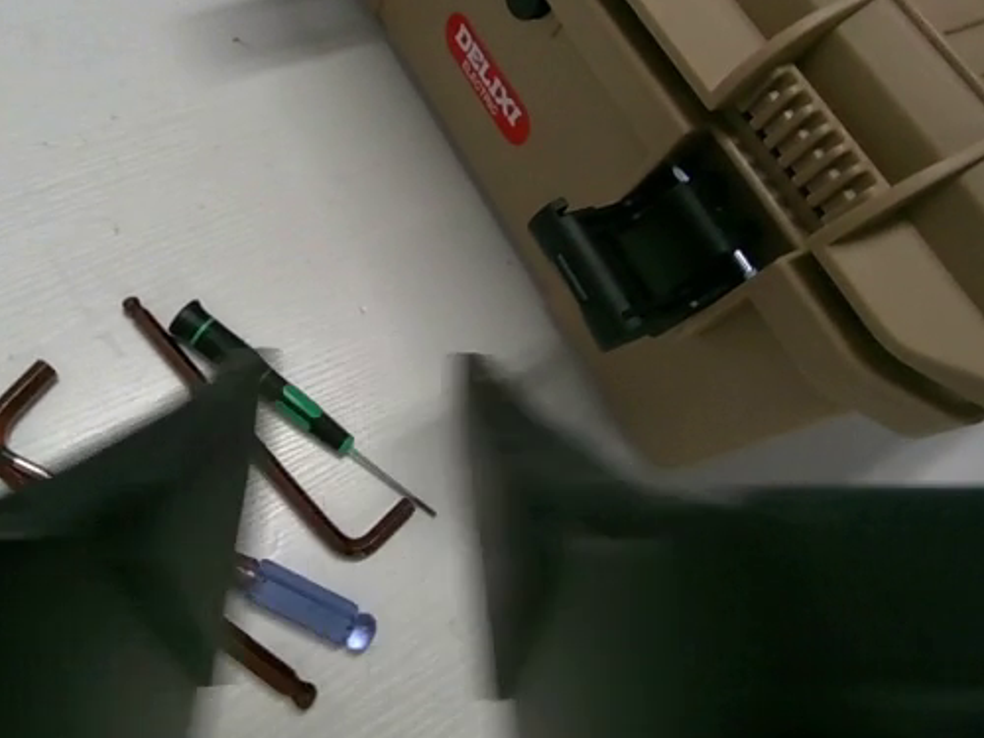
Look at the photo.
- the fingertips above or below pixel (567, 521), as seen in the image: Above
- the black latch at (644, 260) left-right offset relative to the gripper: Right by 4 inches
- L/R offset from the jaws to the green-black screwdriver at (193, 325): Left by 3 inches
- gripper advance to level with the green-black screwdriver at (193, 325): 5 inches
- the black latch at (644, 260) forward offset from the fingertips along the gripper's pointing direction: 3 inches
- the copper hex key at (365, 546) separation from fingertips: 8 inches
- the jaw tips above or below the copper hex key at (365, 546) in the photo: Above
